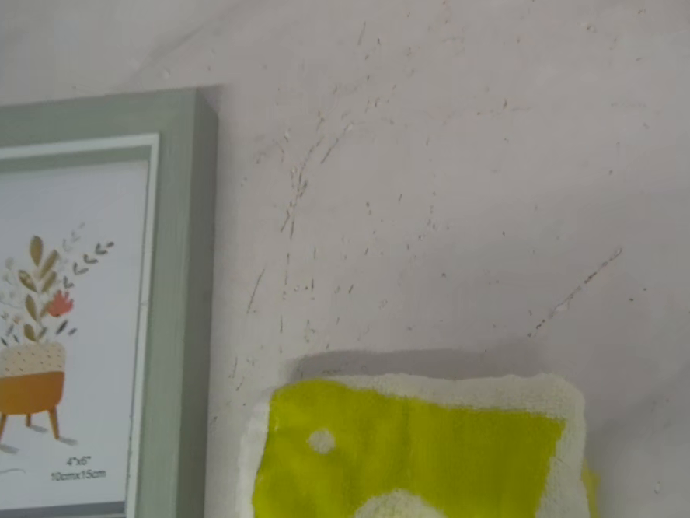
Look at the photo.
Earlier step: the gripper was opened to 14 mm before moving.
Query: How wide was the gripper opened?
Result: 14 mm
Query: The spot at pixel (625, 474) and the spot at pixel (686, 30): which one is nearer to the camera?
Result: The spot at pixel (625, 474)
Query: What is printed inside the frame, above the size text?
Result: a potted plant drawing
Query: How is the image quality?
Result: The photo is somewhat soft and dimly lit.
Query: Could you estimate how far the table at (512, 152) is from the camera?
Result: 24.0 centimetres
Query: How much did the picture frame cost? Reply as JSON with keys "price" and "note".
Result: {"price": null, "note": "can't tell from the photo"}
